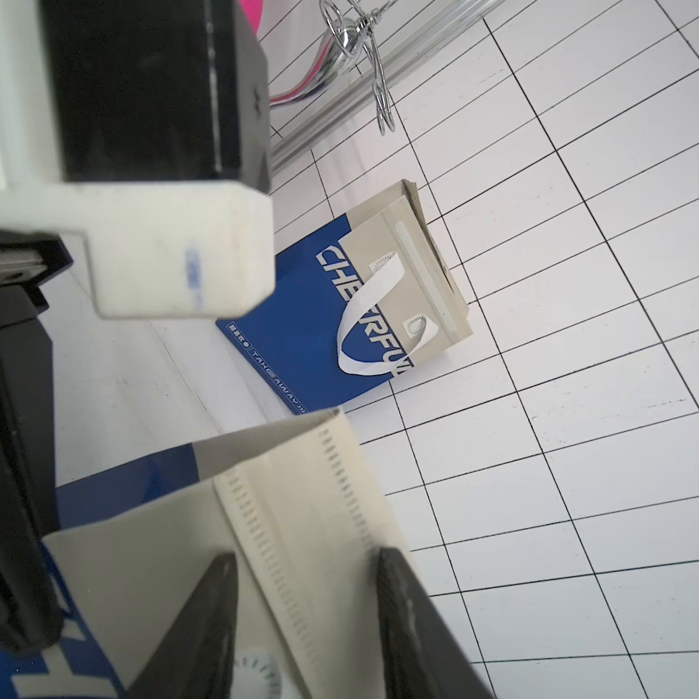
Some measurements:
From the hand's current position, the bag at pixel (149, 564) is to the left.
